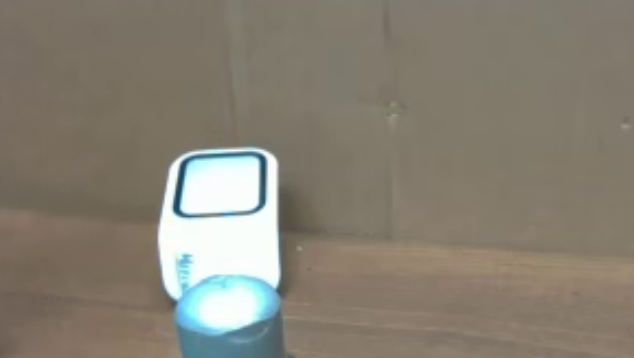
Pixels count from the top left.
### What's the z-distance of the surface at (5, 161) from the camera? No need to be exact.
It's about 80cm away.

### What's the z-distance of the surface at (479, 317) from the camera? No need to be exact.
It's about 51cm away.

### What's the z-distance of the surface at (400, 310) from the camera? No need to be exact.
It's about 53cm away.

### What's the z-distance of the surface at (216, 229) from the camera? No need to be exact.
It's about 55cm away.

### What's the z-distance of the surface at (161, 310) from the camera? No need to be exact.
It's about 55cm away.

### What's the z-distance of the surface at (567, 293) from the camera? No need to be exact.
It's about 53cm away.

